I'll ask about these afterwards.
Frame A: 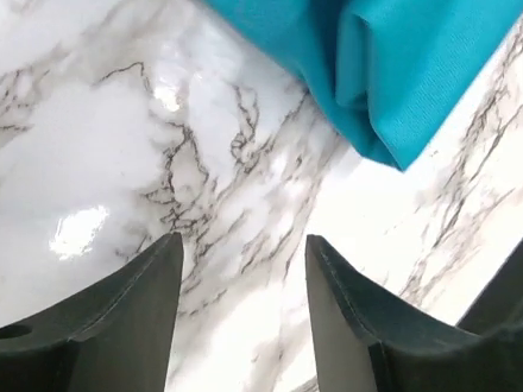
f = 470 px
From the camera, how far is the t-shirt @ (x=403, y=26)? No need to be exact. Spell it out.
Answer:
fourteen centimetres
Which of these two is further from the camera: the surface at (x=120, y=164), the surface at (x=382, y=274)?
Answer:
the surface at (x=382, y=274)
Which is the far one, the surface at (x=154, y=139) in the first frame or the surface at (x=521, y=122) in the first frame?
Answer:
the surface at (x=521, y=122) in the first frame
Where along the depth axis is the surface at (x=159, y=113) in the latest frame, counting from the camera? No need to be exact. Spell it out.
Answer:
sixteen centimetres
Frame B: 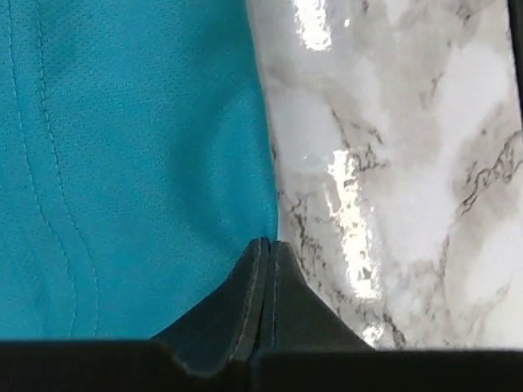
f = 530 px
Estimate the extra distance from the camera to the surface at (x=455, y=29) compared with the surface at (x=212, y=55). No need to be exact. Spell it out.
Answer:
three centimetres
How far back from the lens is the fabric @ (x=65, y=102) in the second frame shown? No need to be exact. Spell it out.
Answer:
seventeen centimetres
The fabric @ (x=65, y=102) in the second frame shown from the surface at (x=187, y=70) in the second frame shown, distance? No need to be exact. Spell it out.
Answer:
four centimetres
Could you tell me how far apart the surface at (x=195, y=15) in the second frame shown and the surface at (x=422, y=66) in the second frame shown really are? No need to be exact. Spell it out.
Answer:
nine centimetres
